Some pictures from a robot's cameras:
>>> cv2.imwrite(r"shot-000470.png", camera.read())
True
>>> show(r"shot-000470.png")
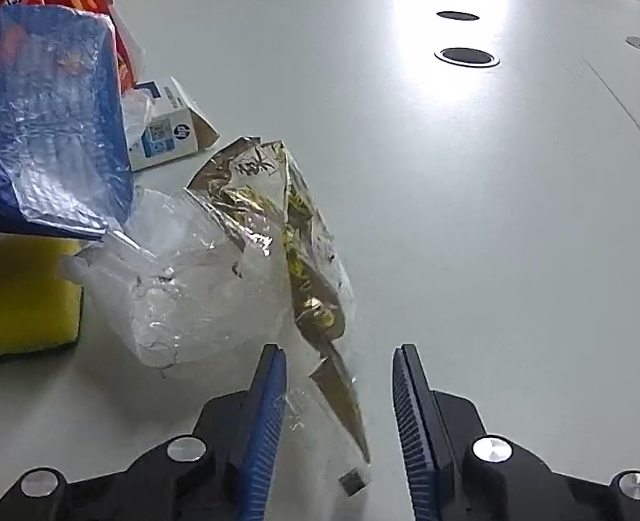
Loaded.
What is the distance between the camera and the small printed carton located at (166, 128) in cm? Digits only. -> 27.9
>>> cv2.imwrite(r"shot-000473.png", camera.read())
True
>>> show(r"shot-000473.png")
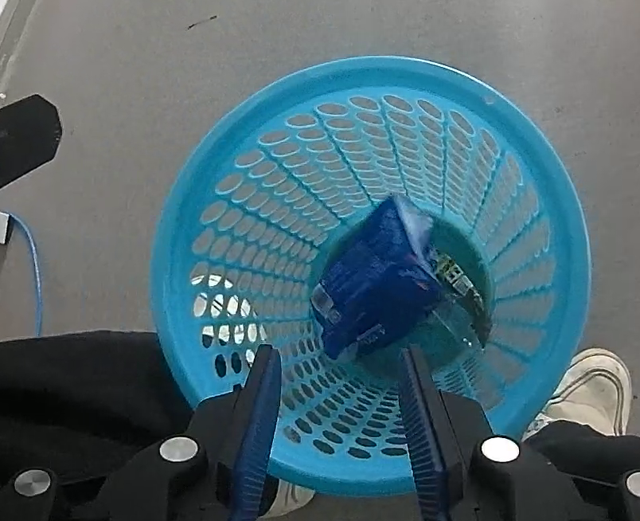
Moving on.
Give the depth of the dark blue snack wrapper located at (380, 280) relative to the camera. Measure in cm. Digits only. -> 44.2
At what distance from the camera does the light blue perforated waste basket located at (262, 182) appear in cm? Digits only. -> 36.2
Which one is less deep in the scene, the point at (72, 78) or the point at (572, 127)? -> point at (572, 127)
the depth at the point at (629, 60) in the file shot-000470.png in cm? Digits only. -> 45.1
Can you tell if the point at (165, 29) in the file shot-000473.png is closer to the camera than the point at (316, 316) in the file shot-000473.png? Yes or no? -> No.
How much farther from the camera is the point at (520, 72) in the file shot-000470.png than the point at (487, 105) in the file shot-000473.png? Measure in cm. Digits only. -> 14.1
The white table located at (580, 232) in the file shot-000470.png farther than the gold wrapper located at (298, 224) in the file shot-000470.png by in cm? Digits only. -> 7.3
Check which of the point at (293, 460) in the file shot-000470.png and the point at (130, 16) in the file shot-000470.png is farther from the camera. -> point at (130, 16) in the file shot-000470.png
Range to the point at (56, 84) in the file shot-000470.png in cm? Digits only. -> 16.1
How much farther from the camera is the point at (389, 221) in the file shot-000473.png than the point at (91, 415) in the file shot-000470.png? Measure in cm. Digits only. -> 28.6
